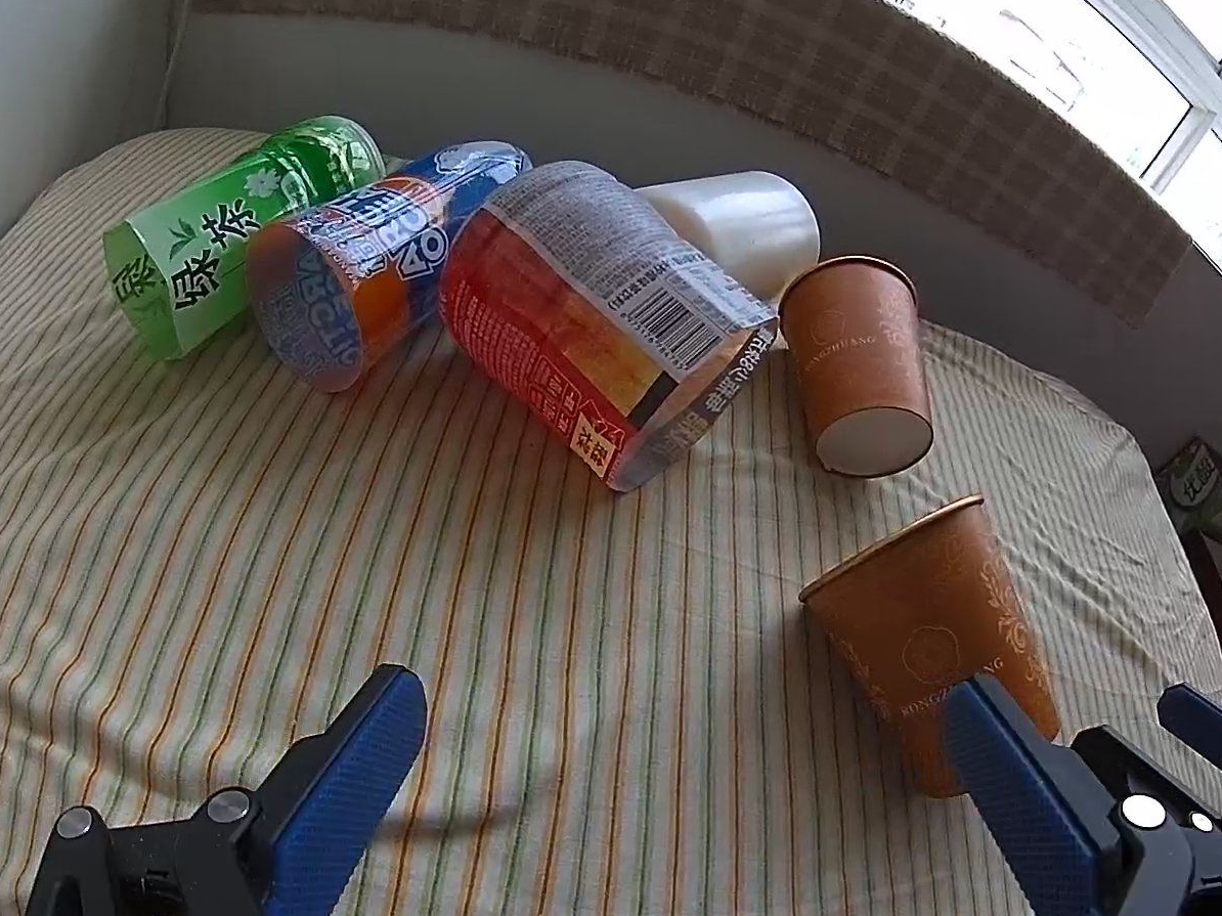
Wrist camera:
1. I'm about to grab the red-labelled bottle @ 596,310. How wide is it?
73 millimeters
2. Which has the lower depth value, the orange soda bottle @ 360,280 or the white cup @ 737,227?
The orange soda bottle
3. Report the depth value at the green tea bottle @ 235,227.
162 millimeters
